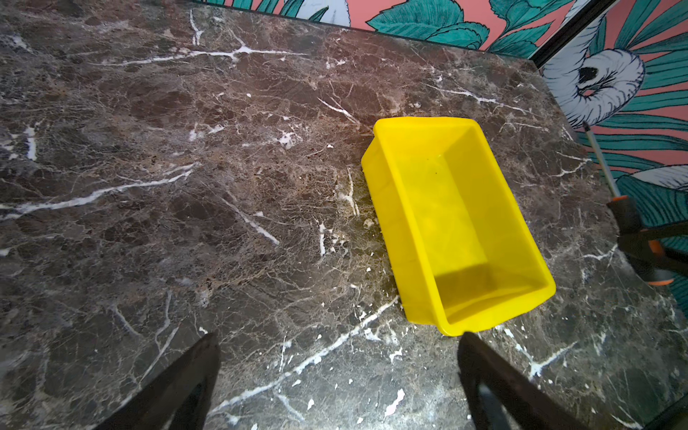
Prompt: How far is the tabletop located at column 186, row 186 from where the picture was taken (inches)? Leave out the unit. (Use n/a if it's out of view.)
Response: 11.0

Prompt: What's the distance from my viewpoint to the spot at pixel column 439, row 228 (inches)? Leave out the unit.
Response: 14.0

